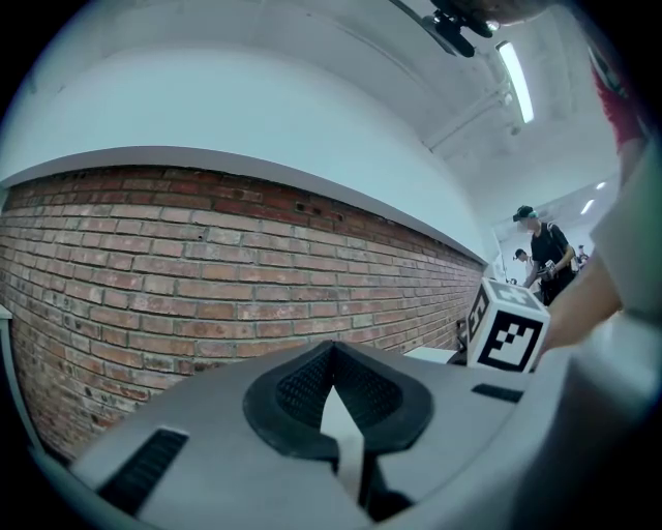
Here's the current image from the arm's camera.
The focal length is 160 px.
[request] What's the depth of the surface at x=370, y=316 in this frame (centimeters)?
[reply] The surface at x=370, y=316 sits about 68.5 centimeters away.
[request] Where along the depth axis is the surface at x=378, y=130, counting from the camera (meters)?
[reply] 0.956 meters, roughly.
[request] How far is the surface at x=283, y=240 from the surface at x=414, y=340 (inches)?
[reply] That's roughly 35.1 inches.
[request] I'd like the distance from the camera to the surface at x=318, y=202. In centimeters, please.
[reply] 68.6 centimeters from the camera.
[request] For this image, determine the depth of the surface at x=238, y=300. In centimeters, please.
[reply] Maybe 44.6 centimeters.
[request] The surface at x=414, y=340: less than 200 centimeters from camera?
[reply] yes
